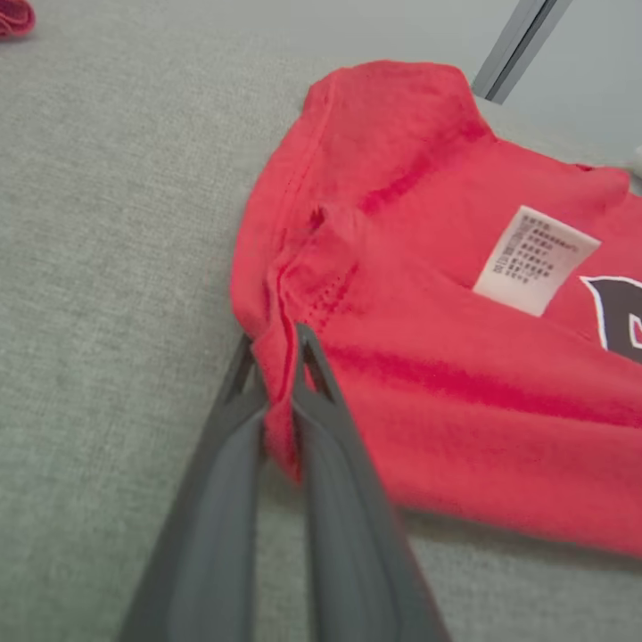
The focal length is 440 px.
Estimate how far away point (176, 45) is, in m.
0.251
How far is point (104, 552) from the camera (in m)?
0.097
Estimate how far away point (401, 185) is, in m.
0.193
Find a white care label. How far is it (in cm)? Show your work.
Pixel: (542, 251)
Edges: (514, 306), (559, 221)
Span in the image = sqrt((559 - 514)**2 + (306 - 221)**2) = 96 px
Physical span ~ 3.3 cm
Depth = focal length * physical span / span in the image = 440 * 3.3 / 96 = 15.1 cm
